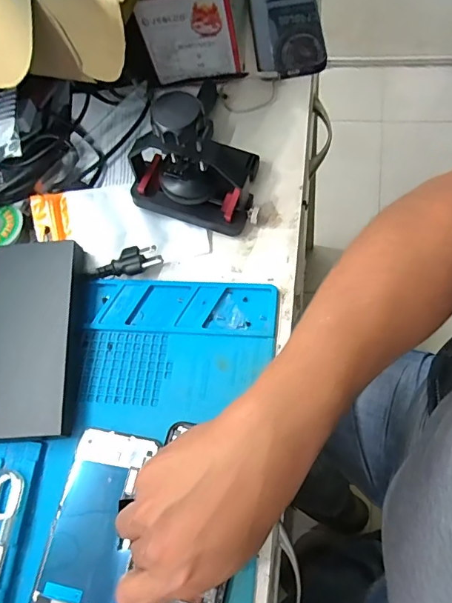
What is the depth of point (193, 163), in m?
0.332
